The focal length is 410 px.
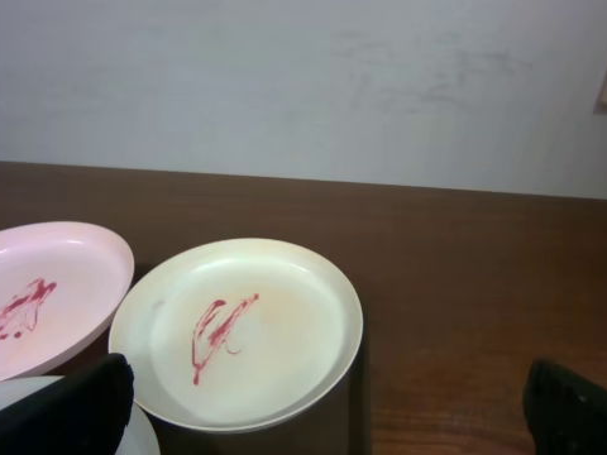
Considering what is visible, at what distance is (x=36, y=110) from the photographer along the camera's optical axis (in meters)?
0.633

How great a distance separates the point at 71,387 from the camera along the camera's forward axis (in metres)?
0.077

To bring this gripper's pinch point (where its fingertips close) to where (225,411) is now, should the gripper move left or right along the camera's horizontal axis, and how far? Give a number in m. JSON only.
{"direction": "left", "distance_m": 0.056}

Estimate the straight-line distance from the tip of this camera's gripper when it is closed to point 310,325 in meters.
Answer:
0.242

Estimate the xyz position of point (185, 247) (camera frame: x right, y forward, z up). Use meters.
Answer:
(-0.129, 0.459, -0.022)

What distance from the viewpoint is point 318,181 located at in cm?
63.5

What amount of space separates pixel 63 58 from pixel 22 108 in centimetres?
11.1

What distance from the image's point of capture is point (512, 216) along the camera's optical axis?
0.539 m

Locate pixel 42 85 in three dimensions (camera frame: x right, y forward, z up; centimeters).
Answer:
(-37.9, 61.3, 20.7)

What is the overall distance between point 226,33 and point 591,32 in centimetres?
46.7

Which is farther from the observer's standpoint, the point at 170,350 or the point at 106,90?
the point at 106,90

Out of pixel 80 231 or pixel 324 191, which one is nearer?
pixel 80 231

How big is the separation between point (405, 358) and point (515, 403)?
0.083 m

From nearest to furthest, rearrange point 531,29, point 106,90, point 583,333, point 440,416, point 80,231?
point 440,416, point 583,333, point 80,231, point 531,29, point 106,90

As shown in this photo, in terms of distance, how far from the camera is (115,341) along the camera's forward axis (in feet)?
0.987

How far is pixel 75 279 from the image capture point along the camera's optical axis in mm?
374

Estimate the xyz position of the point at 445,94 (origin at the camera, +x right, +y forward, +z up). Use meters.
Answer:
(0.197, 0.554, 0.184)

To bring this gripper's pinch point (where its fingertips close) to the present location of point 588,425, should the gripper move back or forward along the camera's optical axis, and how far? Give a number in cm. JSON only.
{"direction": "back", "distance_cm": 2.5}

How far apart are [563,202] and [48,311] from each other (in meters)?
0.642

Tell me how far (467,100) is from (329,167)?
0.218 meters

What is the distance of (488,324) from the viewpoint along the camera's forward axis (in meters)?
0.354

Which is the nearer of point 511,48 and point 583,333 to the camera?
point 583,333

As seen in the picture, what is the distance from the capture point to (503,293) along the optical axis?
0.392m

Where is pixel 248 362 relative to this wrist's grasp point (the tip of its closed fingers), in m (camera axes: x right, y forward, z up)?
(-0.045, 0.210, -0.065)

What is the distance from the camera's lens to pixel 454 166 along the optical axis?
60.5 centimetres

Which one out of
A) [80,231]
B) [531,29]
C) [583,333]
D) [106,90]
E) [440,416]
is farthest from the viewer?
[106,90]

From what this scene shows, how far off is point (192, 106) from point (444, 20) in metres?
0.363
